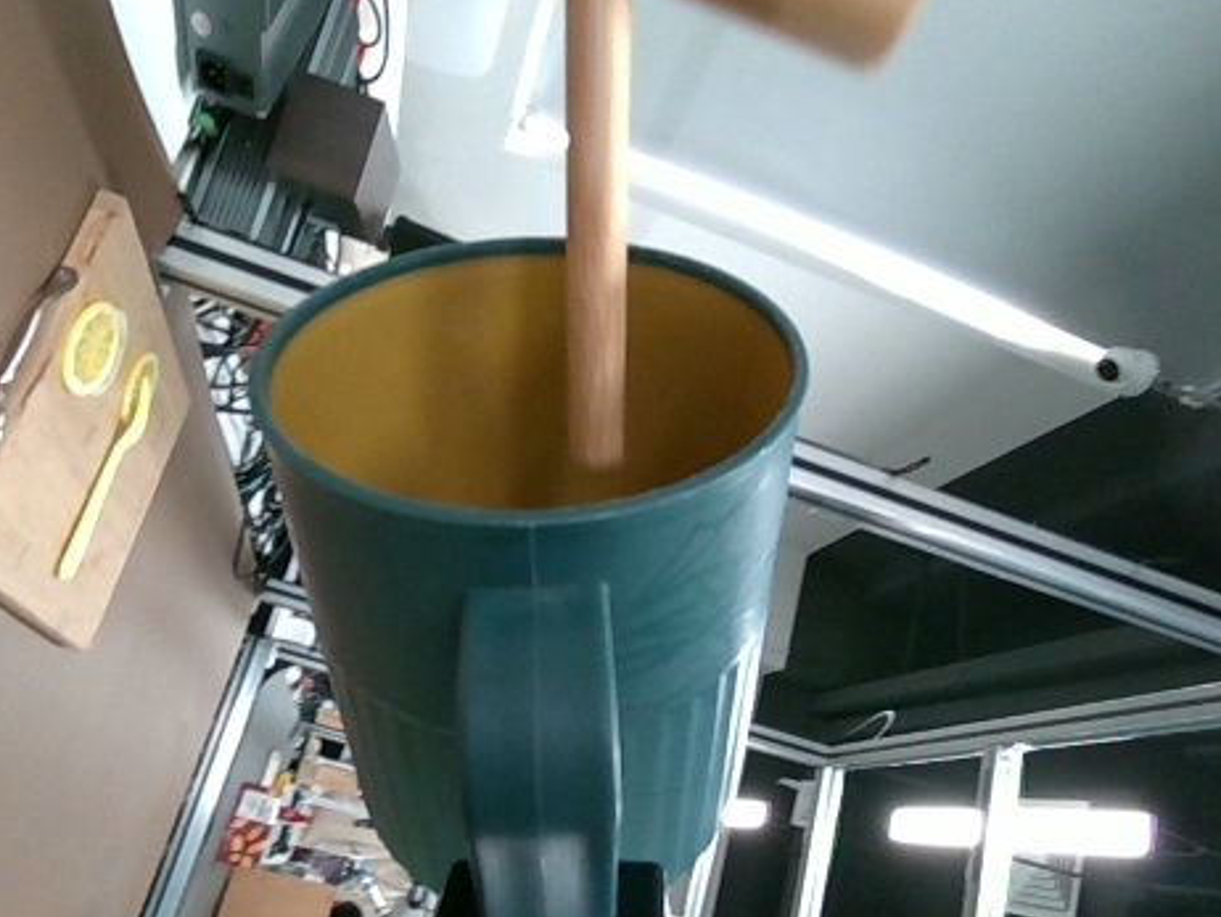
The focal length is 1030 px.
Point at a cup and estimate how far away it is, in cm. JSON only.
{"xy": [532, 630], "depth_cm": 11.9}
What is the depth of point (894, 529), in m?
0.869
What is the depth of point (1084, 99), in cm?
244.4
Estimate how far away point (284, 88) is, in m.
0.772
